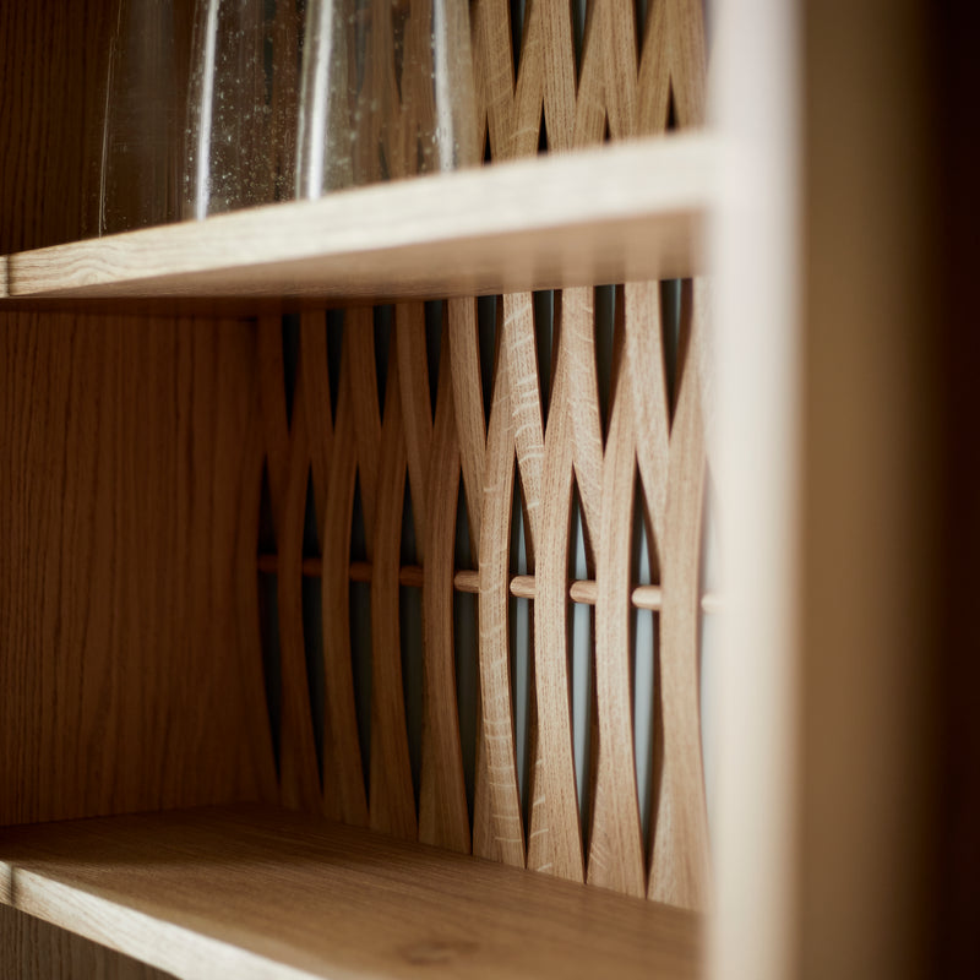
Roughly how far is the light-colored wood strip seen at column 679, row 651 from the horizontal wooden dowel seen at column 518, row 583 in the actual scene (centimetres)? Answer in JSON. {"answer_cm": 12.6}
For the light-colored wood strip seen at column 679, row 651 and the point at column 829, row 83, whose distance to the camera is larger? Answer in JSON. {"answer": "light-colored wood strip seen at column 679, row 651"}
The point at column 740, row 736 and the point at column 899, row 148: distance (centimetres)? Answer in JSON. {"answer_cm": 25.3}
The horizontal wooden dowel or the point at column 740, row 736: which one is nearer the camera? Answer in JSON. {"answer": "point at column 740, row 736"}
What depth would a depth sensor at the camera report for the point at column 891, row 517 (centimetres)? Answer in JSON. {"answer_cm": 84.4}
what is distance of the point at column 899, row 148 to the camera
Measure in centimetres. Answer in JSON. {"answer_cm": 85.3}
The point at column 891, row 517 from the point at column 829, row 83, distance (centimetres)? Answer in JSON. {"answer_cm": 17.4}
